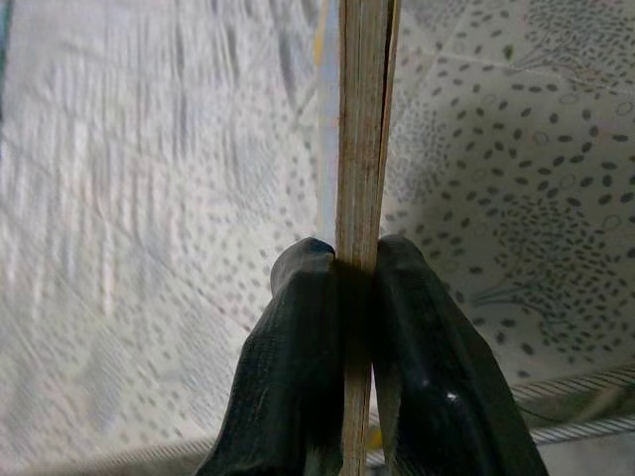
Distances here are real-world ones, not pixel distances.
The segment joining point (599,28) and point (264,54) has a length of 31.9 centimeters.
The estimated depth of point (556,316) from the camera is 26.3 centimeters.
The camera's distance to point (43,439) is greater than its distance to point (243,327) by 9.9 centimeters.
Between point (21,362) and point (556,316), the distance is 62.3 centimeters.
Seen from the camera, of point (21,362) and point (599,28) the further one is point (21,362).
